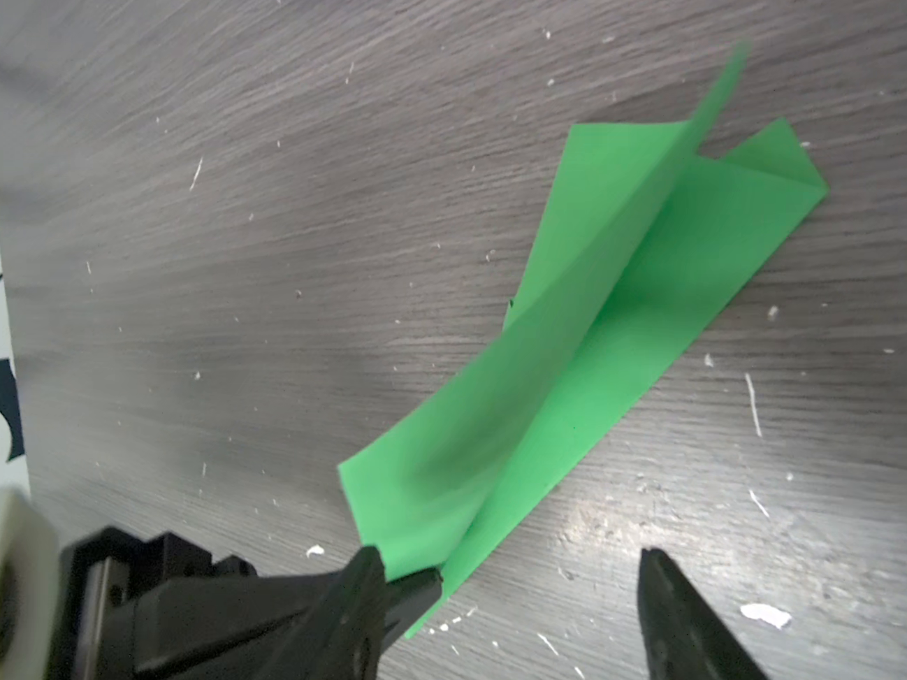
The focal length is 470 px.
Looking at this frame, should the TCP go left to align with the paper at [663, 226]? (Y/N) N
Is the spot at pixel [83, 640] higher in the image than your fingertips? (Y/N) N
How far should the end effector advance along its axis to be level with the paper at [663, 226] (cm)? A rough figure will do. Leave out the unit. 7
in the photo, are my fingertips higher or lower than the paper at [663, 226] lower
